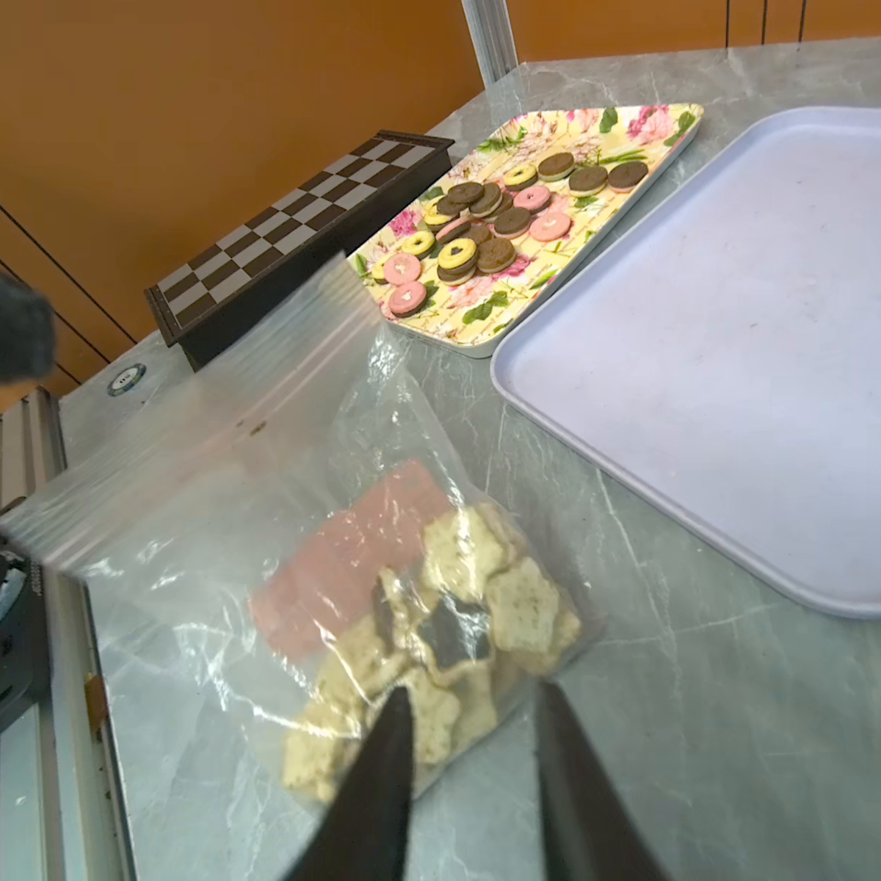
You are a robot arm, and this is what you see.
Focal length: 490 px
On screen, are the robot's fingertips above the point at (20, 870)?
Yes.
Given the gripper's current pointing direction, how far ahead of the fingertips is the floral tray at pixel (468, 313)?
About 28.7 cm.
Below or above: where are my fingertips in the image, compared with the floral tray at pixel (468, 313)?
Below.
